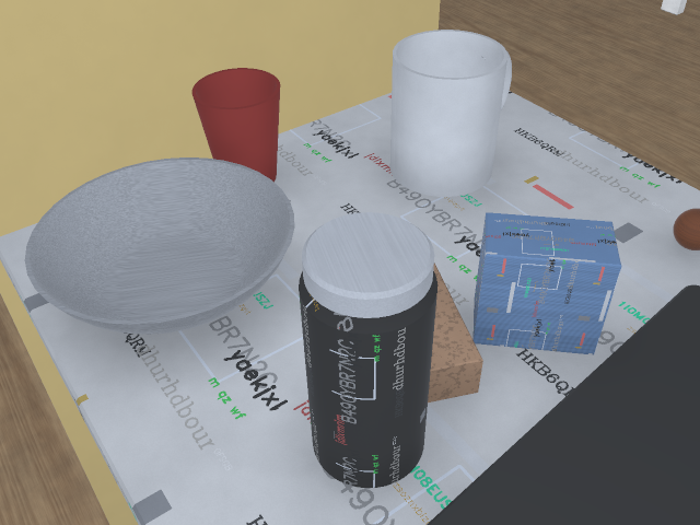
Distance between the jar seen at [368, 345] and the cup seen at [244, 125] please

The distance is about 29.4 cm.

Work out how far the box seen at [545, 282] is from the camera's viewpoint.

42.4 cm, roughly.

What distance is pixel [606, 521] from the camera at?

It's roughly 36.0 cm from the lens.

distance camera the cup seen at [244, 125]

The depth is 54.9 cm.

